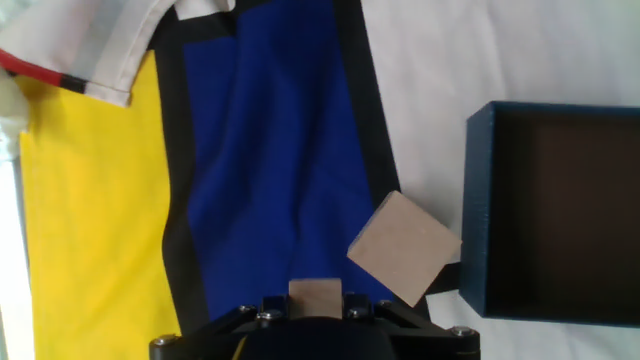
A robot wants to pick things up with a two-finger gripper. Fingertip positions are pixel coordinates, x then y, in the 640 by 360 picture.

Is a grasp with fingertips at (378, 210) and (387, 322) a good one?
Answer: No

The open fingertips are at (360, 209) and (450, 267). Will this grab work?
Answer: Yes

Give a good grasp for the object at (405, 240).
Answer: [[358, 211], [443, 276]]

